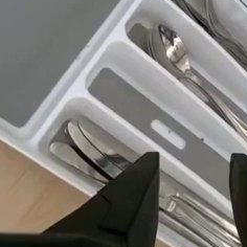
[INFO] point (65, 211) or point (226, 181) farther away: Point (226, 181).
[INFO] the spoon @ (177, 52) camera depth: 32.1 cm.
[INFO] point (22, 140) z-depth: 24.5 cm.
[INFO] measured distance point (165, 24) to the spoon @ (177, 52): 2.9 cm.
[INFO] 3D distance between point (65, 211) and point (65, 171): 5.1 cm.
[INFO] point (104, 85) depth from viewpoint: 31.3 cm.
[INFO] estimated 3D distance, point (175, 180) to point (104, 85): 11.0 cm.
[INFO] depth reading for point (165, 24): 31.7 cm.
